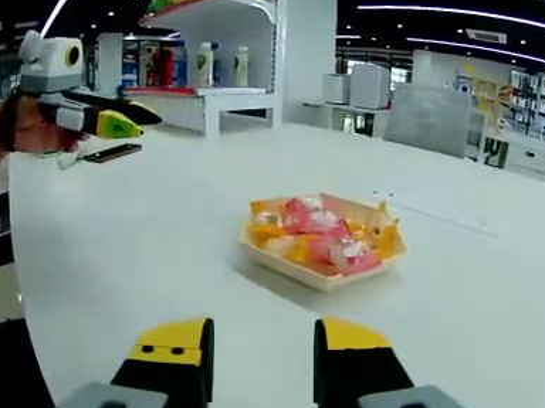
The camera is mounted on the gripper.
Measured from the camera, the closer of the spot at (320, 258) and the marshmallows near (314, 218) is the spot at (320, 258).
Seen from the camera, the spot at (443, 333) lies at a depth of 23.7 centimeters.
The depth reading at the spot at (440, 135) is 131.9 centimeters.
